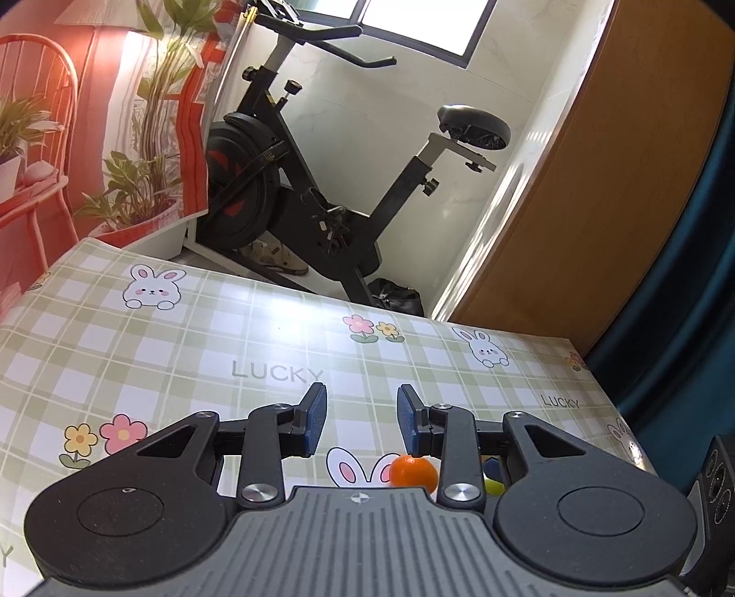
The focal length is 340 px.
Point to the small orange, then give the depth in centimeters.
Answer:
(412, 472), 25.0 centimeters

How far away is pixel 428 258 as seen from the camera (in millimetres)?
1308

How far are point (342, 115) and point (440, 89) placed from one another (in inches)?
14.68

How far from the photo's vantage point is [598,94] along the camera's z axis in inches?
16.06

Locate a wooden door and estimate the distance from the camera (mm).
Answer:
(597, 207), 506 mm

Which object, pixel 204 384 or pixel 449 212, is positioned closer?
pixel 204 384

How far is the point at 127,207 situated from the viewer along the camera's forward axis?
736 mm

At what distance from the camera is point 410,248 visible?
4.290 ft

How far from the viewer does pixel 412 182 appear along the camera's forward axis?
2.973ft

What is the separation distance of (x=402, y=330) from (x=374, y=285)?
88.3 centimetres

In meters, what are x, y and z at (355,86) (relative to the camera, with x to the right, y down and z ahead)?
(-0.016, -0.814, 1.057)

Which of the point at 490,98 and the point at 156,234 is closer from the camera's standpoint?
the point at 156,234

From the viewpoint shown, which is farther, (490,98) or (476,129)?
(490,98)

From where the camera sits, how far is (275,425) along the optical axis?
9.0 centimetres

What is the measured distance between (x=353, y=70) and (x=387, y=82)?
0.438 feet

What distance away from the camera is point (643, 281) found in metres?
0.526

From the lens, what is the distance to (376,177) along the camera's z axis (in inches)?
48.22

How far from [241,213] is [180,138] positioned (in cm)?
34.3

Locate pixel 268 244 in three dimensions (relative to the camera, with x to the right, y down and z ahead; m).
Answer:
(-0.347, -0.251, 1.257)
